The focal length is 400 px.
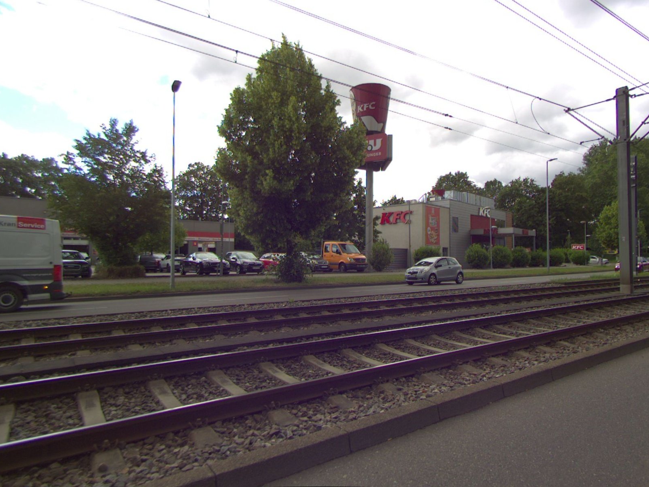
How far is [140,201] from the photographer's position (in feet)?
68.0

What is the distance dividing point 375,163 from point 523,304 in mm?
26071

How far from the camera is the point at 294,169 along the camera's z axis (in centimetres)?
1821

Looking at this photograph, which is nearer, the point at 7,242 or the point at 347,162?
the point at 7,242

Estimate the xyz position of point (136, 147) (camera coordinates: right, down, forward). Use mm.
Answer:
(-10669, -5201, 22695)

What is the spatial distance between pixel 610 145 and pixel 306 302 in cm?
1312

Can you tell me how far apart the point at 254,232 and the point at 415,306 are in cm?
1011

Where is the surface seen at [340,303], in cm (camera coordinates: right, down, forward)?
(42, 150, 1037)

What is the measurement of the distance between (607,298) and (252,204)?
1360cm

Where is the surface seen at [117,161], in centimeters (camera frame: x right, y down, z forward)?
(-1132, -432, 2185)

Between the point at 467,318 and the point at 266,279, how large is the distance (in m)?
13.2

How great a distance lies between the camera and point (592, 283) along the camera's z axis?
61.8ft

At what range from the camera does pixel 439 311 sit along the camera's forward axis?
29.8 feet

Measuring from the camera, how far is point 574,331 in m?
7.05

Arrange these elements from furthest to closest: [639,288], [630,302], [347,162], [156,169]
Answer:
1. [156,169]
2. [347,162]
3. [639,288]
4. [630,302]

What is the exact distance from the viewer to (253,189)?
18.6 metres

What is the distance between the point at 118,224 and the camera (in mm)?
20169

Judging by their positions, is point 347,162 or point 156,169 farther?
point 156,169

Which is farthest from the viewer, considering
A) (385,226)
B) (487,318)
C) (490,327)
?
(385,226)

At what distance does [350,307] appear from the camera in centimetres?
1028

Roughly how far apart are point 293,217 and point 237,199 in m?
2.87

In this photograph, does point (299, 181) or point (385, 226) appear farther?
point (385, 226)

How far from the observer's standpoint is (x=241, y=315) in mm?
8743
